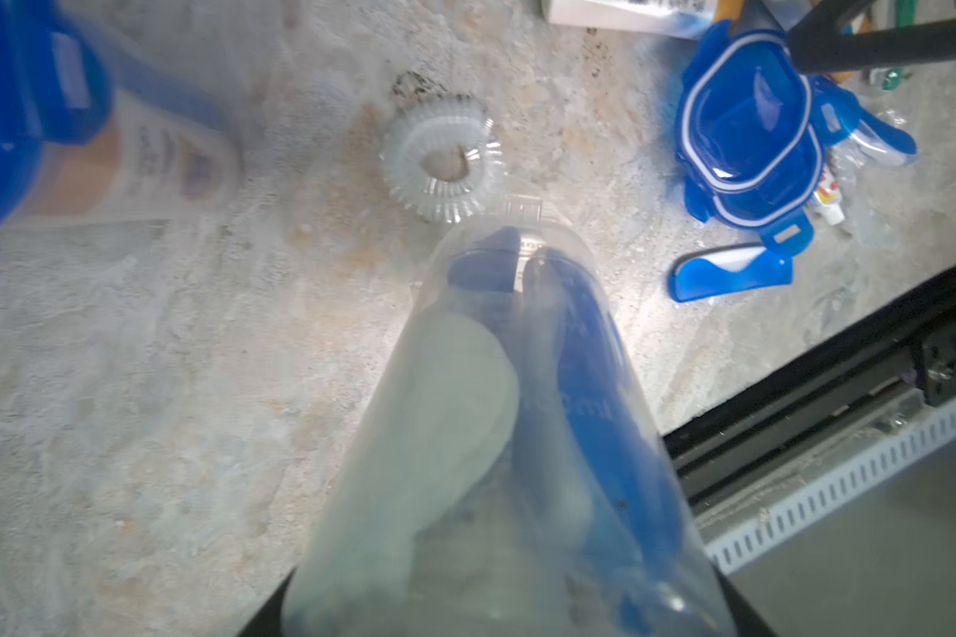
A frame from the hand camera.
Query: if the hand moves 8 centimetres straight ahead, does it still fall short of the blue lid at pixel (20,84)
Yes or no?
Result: no
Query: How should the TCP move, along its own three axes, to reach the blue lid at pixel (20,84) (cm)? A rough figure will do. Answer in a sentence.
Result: The gripper should go 11 centimetres left, 9 centimetres up and 4 centimetres forward.
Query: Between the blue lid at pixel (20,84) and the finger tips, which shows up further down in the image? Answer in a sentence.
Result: In the image, the finger tips appear further down.
